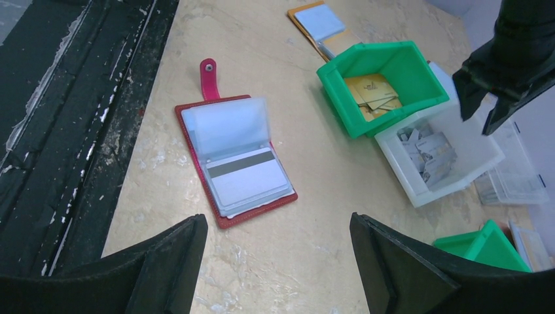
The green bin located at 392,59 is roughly 12.7 cm across.
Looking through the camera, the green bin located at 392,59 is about 48.6 cm away.
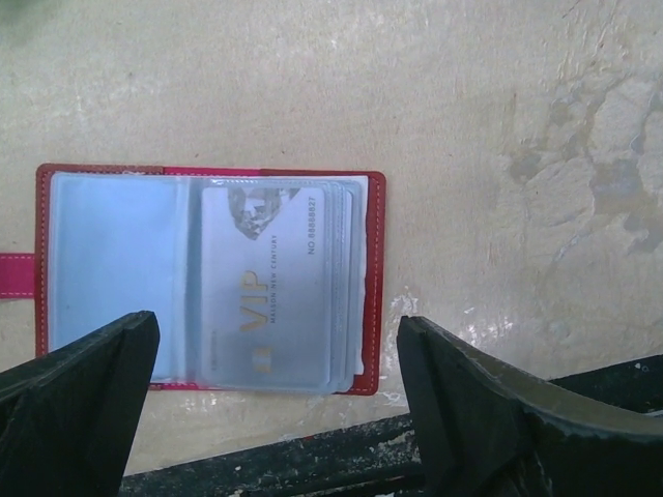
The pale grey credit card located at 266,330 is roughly 5.6 cm across.
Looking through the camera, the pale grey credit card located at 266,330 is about 19.6 cm away.
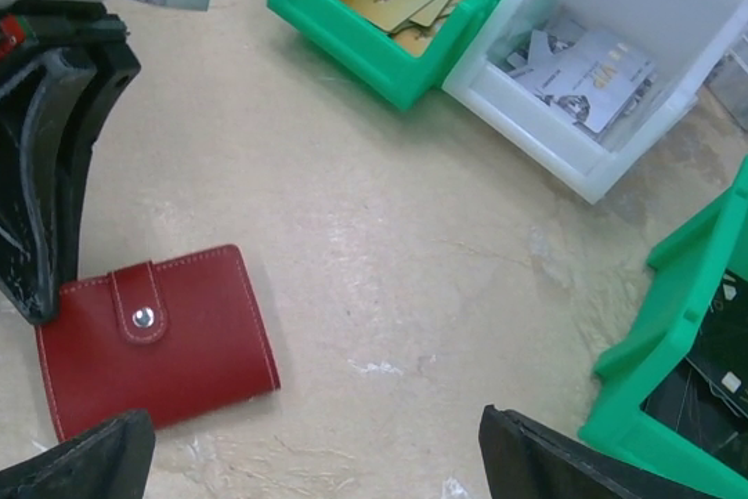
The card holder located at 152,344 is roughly 10.3 cm across.
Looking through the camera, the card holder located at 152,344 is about 28.4 cm away.
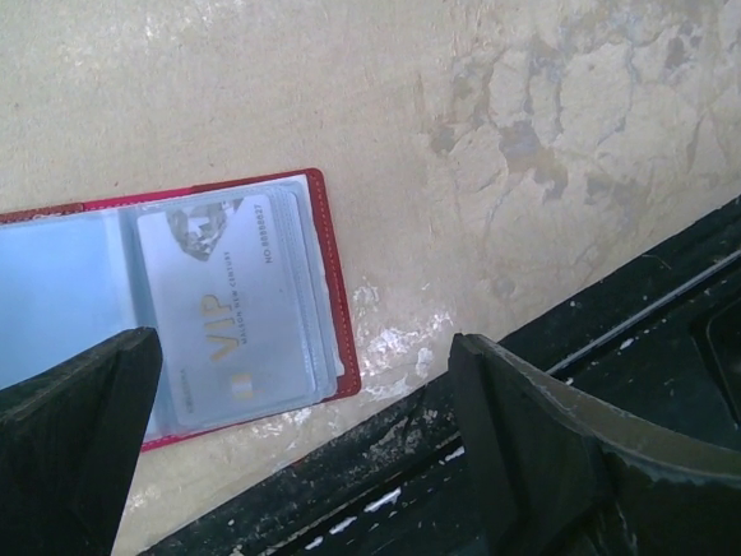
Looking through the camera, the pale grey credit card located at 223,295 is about 22.4 cm away.
